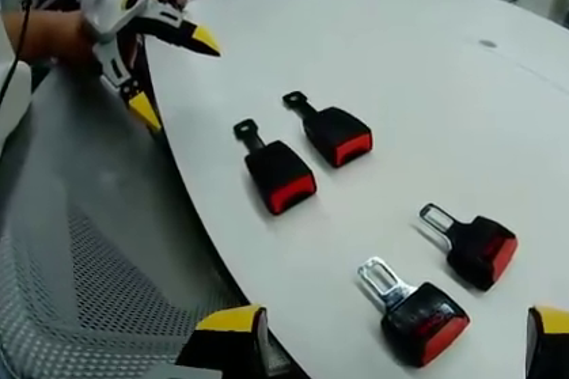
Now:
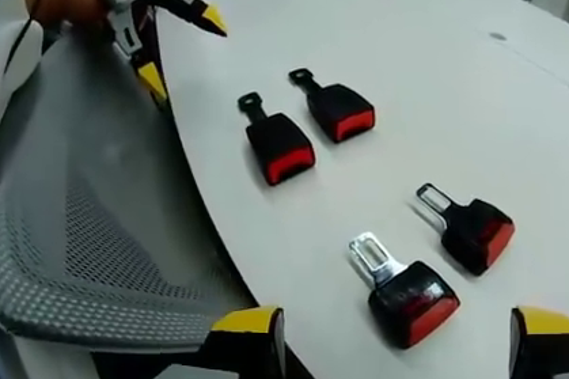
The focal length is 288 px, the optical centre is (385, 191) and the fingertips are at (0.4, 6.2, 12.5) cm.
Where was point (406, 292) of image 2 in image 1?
[417, 313]
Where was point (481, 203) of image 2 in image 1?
[484, 219]
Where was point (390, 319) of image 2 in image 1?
[403, 341]
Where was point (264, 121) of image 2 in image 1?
[262, 150]
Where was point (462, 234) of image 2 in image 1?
[467, 252]
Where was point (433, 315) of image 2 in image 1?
[445, 334]
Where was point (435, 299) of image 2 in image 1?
[446, 319]
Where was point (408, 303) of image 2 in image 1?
[419, 324]
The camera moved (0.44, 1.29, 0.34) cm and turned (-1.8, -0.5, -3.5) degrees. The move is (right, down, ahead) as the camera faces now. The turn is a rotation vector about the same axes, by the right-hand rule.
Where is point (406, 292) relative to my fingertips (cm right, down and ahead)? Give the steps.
Match in image 1: (417, 313)
Lens distortion: too large to triangulate
Estimated depth ≈ 19.1 cm
Right of the camera ≈ 1.4 cm
Down from the camera ≈ 6.9 cm
Offset = (right, down, depth) - fingertips = (1.4, 6.9, 19.1) - (0.4, 6.2, 12.5) = (1.0, 0.7, 6.6) cm
Between the fingers? no
